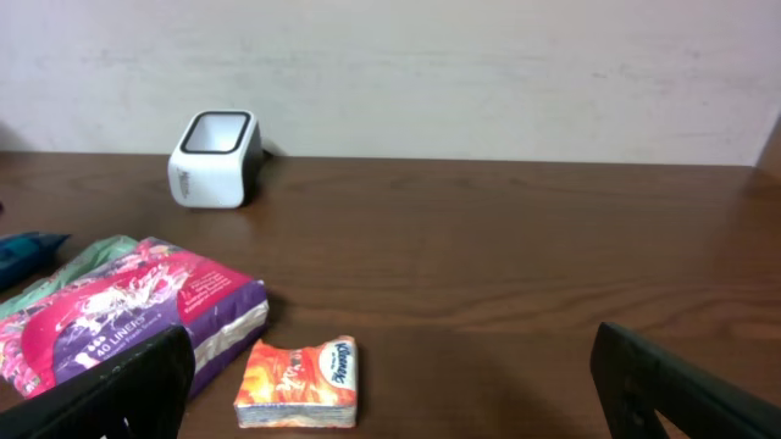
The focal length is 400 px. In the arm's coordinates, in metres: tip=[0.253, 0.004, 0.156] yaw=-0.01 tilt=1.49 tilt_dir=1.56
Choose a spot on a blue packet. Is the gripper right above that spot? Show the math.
Blue packet: at (28, 249)
Spot straight below the gripper: below the picture
Offset right in the picture ≈ -0.326 m
Offset up in the picture ≈ 0.227 m
Picture right, in the arm's axes = (cos(yaw), sin(yaw)) = (cos(-0.01), sin(-0.01)) = (1.000, -0.010)
Picture up, in the arm's axes = (-sin(yaw), cos(yaw)) = (0.010, 1.000)
Move = offset right × picture right + offset up × picture up = -0.326 × (1.000, -0.010) + 0.227 × (0.010, 1.000) = (-0.324, 0.230) m
New position = tip + move = (0.253, 0.004) + (-0.324, 0.230) = (-0.071, 0.234) m
Distance to move = √((-0.324)² + 0.230²) = 0.397 m
Lined up (within 0.02 m)? 0.397 ≥ 0.02, so no
